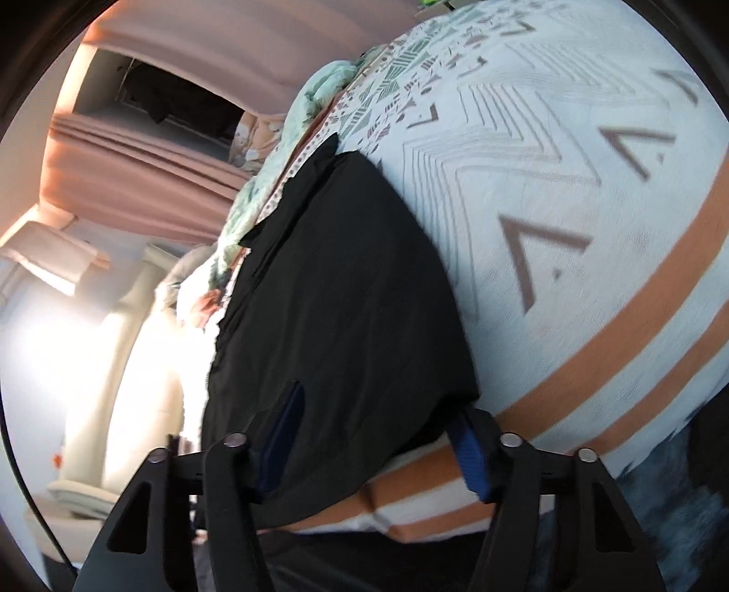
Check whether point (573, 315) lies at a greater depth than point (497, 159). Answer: No
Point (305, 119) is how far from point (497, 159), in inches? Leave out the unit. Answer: 41.9
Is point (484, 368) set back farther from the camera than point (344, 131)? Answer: No
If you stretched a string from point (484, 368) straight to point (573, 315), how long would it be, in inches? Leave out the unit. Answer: 1.6
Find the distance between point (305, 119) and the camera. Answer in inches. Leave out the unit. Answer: 34.9
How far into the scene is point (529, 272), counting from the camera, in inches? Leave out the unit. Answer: 3.9
